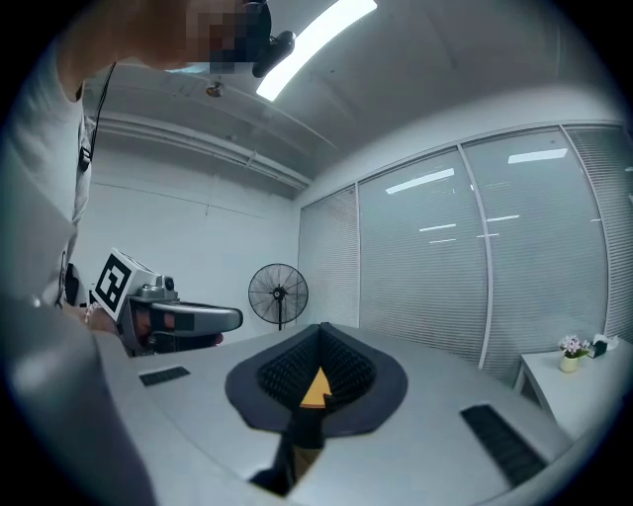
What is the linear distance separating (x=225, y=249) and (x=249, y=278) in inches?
20.08

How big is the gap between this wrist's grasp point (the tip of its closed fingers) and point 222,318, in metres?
0.112

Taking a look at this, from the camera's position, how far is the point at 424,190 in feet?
3.490

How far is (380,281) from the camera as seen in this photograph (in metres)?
1.287

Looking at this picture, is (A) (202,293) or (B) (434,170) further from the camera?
(A) (202,293)

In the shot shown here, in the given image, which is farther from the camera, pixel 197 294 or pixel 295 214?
pixel 295 214

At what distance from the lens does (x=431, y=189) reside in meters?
1.018

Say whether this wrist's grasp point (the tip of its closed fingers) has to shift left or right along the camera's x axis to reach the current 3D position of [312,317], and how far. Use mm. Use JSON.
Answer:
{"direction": "left", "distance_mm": 92}

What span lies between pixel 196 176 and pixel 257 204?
97.4 cm

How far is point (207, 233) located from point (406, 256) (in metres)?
2.227

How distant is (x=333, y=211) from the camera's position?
1.846 metres

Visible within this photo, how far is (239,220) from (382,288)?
1979 mm

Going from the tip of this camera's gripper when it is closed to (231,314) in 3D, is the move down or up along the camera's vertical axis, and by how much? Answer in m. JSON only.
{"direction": "down", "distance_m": 0.021}

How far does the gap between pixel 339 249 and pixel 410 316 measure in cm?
98.9

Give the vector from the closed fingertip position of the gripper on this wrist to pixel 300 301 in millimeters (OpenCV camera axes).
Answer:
(-258, 641, 1884)

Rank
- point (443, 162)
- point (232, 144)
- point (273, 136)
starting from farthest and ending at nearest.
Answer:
point (273, 136), point (232, 144), point (443, 162)

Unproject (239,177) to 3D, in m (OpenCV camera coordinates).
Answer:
(-1.220, -1.139, 2.004)

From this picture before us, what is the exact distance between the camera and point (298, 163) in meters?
2.537

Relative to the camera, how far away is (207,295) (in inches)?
61.27

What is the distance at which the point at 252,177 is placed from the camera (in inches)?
84.63

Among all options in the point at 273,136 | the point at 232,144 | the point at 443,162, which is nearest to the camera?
the point at 443,162

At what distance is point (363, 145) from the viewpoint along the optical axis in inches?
63.00

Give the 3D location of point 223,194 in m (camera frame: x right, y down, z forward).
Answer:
(-1.358, -0.810, 1.825)

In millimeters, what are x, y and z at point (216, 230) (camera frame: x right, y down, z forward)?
(-1356, -274, 1732)

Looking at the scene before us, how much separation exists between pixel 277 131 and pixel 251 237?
1640 mm

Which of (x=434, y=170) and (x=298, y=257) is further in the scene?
(x=298, y=257)

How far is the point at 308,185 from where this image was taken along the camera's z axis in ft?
7.637
